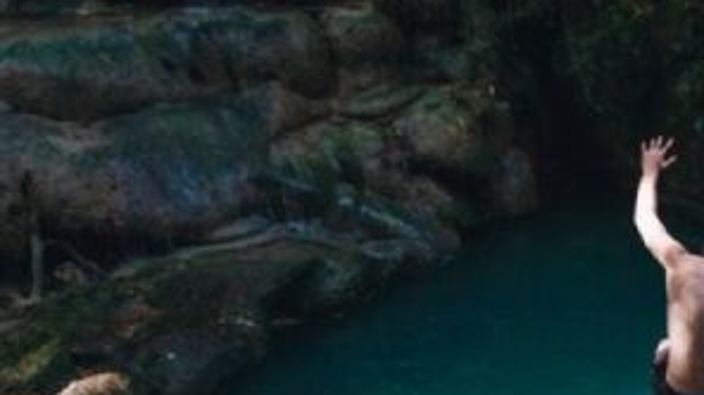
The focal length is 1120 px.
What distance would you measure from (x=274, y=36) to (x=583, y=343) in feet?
13.2

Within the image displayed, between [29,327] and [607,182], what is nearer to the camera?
[29,327]

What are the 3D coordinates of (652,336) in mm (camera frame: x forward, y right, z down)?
(8499, 2335, 1084)

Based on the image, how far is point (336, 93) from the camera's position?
35.2ft

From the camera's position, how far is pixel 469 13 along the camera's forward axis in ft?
38.1

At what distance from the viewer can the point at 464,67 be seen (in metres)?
11.4

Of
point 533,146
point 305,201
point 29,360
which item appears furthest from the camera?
point 533,146

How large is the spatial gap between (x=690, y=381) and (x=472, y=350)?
3.68 metres

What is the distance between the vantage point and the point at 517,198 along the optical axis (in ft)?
36.5

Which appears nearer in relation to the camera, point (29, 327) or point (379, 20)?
point (29, 327)

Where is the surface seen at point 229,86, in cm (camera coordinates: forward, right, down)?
(1021, -105, -97)

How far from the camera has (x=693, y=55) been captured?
10.7 m

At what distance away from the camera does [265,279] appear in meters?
8.81

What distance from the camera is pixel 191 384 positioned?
7.82 m

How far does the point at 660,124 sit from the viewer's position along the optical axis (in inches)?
429

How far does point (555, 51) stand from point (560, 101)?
536mm

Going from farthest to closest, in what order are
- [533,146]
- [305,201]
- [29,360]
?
1. [533,146]
2. [305,201]
3. [29,360]

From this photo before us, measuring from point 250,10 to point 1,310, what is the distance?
3.60 m

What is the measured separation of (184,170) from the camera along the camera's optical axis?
9.47m

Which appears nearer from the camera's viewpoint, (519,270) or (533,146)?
(519,270)

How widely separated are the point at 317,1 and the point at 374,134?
5.12 feet

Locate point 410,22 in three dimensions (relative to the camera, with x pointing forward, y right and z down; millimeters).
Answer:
(11293, 592, -1741)

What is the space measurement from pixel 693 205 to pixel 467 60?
107 inches
